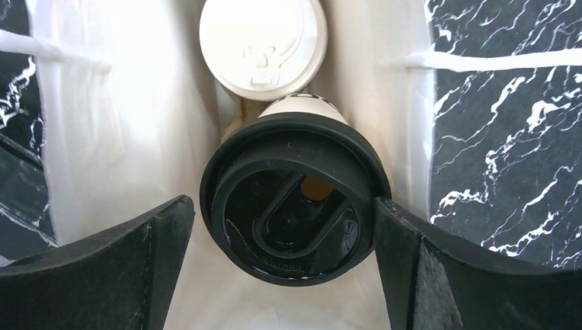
In the real scene, the spot at 220,201 and the spot at 23,181 are separated by 14 inches, point to point.
Measured in 3D, the distance from the spot at 48,245 to the spot at 436,207 is 19 inches.
Between the spot at 23,181 and the spot at 220,201, the object deeper in the scene is the spot at 23,181.
From the look of it, the spot at 438,328 is 3 inches from the camera.
